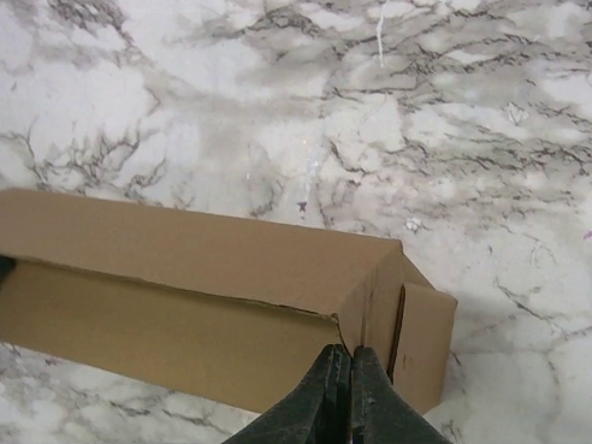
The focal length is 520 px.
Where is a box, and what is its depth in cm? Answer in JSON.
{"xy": [277, 289], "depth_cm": 14.8}
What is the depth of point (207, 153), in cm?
29.7
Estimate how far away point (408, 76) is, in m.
0.26
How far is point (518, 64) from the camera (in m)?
0.24
